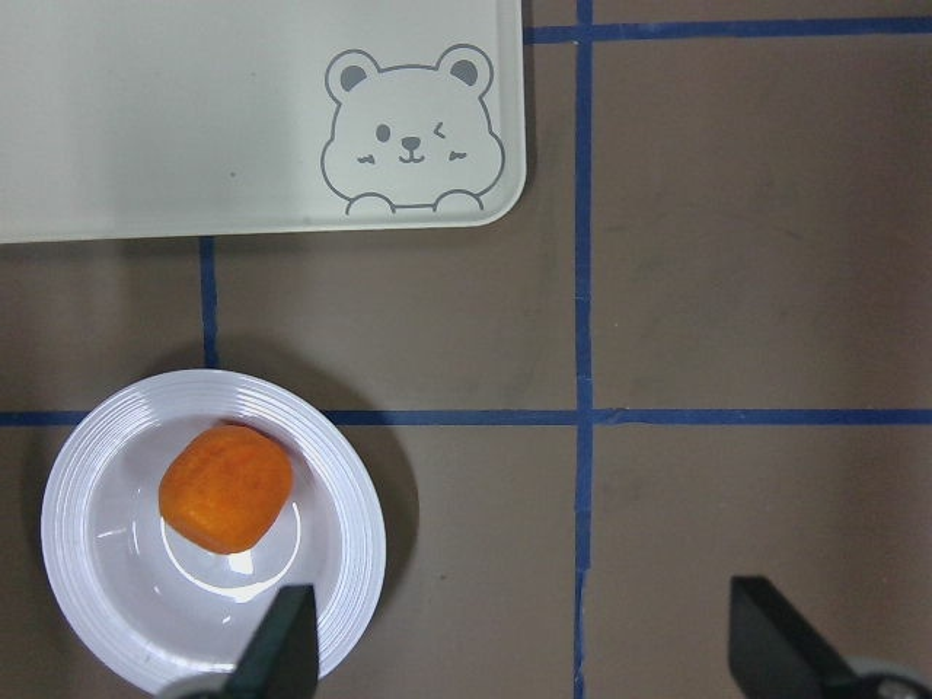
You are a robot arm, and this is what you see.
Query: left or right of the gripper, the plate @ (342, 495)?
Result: left
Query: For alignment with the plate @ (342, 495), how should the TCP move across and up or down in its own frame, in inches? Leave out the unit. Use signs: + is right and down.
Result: (-3.6, 2.5)
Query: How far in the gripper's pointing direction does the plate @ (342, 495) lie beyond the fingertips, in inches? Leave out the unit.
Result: 10.1
